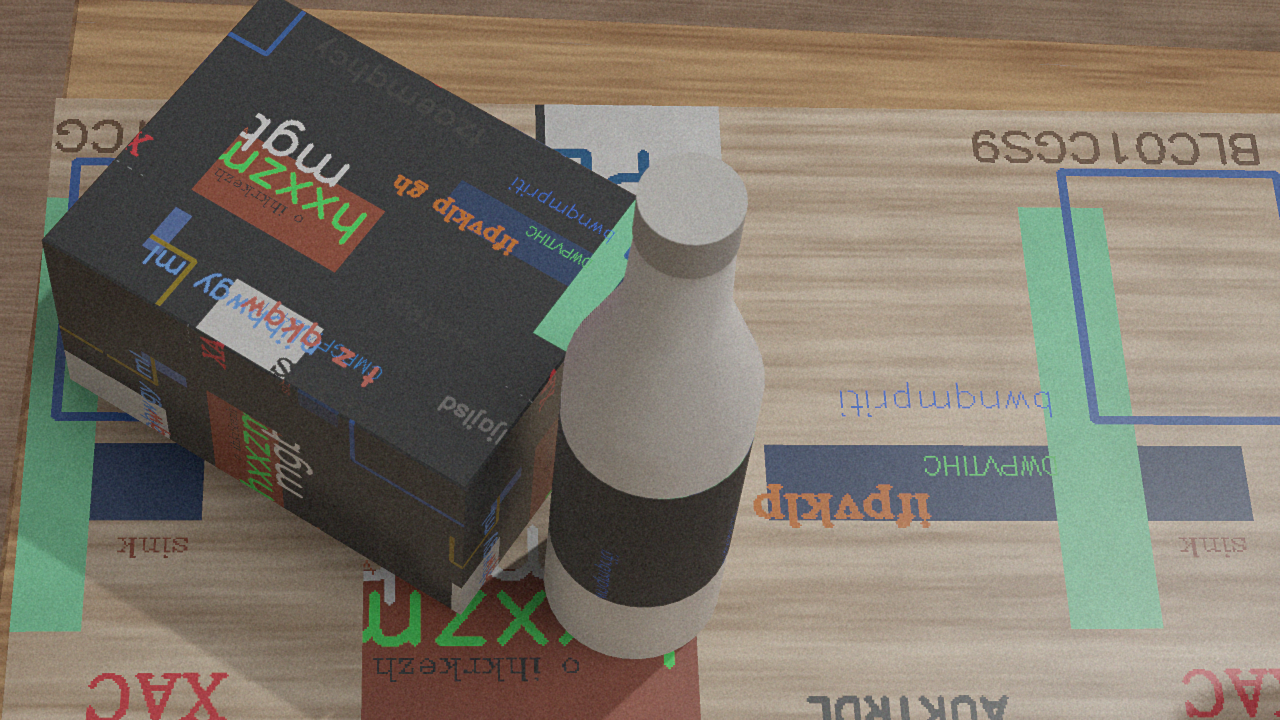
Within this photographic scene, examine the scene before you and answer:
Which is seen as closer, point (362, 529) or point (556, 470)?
point (556, 470)

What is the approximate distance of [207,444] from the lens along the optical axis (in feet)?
3.07

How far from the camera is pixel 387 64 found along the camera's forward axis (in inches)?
36.56

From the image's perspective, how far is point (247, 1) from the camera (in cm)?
205.5

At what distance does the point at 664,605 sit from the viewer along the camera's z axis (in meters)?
0.89

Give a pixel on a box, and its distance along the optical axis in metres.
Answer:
[343,293], 0.881 metres

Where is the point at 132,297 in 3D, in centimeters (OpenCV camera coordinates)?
(-16.2, -2.0, 87.9)

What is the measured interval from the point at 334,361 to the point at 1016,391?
0.851ft

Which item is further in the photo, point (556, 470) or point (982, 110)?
point (982, 110)

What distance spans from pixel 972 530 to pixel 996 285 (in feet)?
0.34

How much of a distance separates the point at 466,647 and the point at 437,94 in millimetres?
185

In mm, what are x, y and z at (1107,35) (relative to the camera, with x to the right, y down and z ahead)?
(355, -247, 2098)

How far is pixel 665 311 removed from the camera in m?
0.76

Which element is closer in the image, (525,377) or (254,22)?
(525,377)

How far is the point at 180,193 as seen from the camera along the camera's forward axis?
2.940 feet

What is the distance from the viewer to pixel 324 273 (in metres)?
0.89

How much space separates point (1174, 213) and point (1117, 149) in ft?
0.11

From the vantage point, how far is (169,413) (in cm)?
93.4
